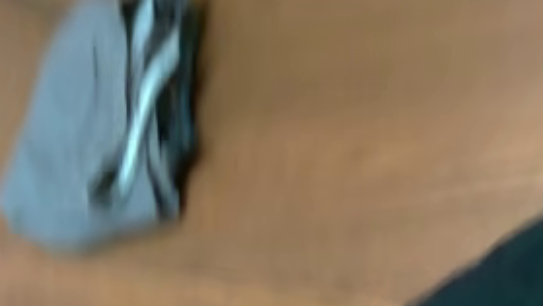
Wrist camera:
At what distance from the camera does the surface at <440, 49> appear? Use metres.
0.508 m
Estimate how far from the lens the surface at <209, 234> is. Use metres.
0.598 m
Compute the depth of the surface at <415, 10> in camera coordinates. Use metres.
0.542 m
Work out how far the surface at <349, 166> is from the camera's viewpoint. Use metres.
0.520 m
How far would I have to move to get from the surface at <415, 10> to the surface at <209, 234> in a straight line? Use metres.
0.276 m
